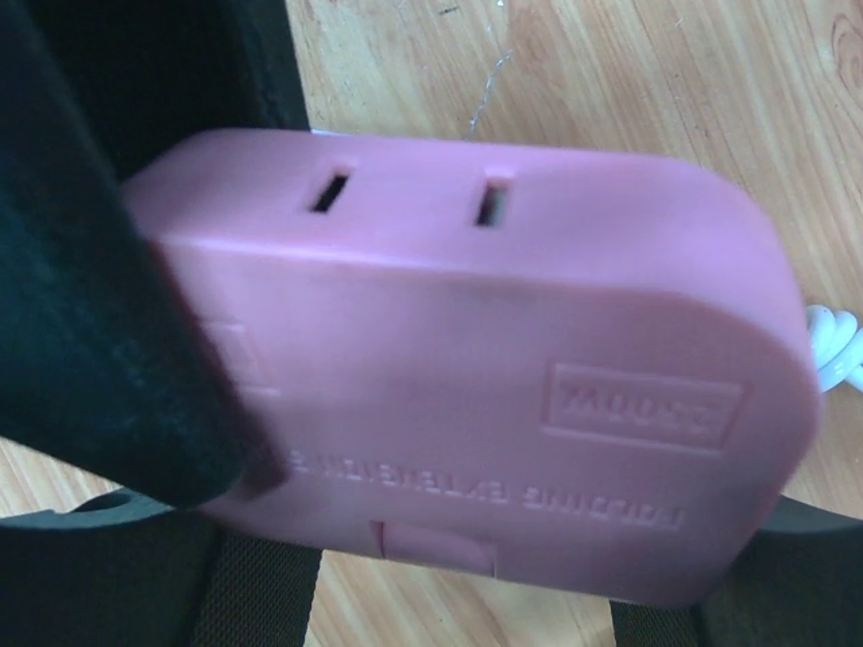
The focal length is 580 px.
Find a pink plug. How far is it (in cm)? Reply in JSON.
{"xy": [503, 324], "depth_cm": 3.9}
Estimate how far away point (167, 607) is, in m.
0.064
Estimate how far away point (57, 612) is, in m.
0.052
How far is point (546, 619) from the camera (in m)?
0.207
